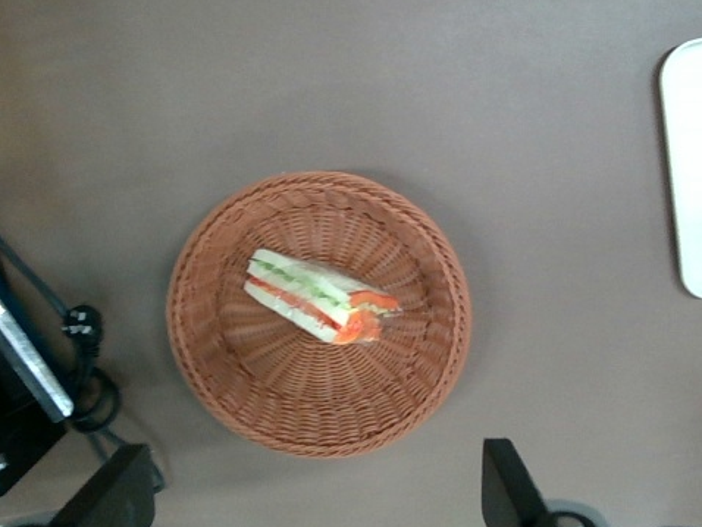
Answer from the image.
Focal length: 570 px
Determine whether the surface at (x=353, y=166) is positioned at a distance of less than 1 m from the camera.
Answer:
yes
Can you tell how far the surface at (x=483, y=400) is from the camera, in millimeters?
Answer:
624 mm
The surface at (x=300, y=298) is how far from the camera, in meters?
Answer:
0.524 m
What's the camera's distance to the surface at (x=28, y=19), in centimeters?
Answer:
54.6 cm
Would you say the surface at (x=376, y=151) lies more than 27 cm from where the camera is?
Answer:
yes
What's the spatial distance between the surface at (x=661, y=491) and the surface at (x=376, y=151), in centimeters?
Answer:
51.4 cm
